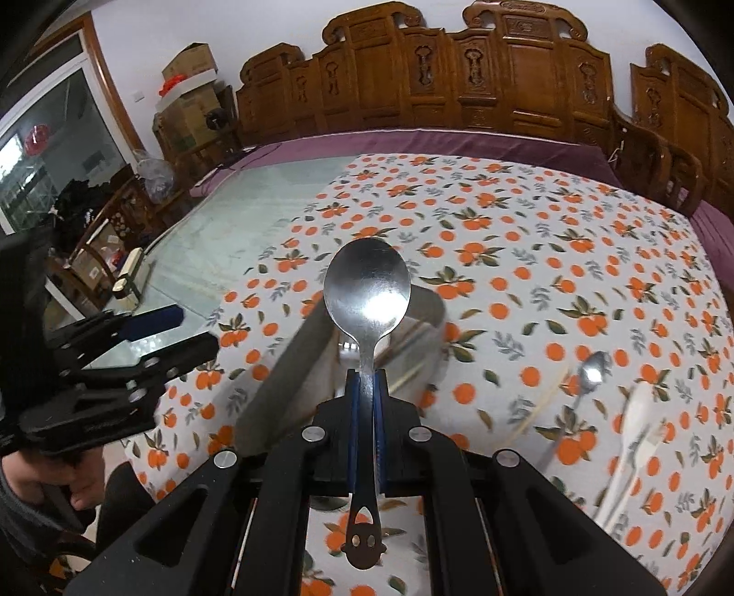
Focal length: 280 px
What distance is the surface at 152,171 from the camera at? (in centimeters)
128.1 centimeters
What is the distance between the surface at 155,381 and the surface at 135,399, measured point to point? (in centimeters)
2.0 centimeters
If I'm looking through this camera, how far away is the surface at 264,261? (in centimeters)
44.2 centimeters
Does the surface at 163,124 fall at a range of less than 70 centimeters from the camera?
nope
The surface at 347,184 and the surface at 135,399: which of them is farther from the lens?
the surface at 347,184
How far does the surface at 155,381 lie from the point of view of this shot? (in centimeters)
11.0 centimeters
